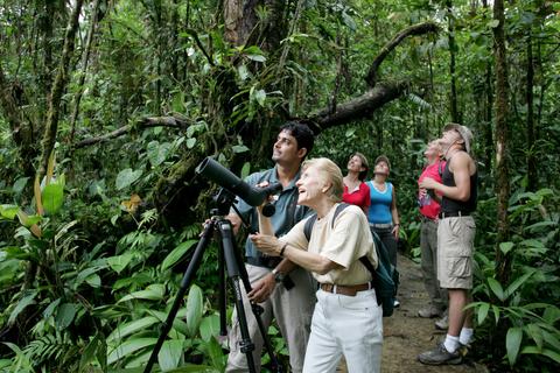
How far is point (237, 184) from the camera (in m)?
1.921
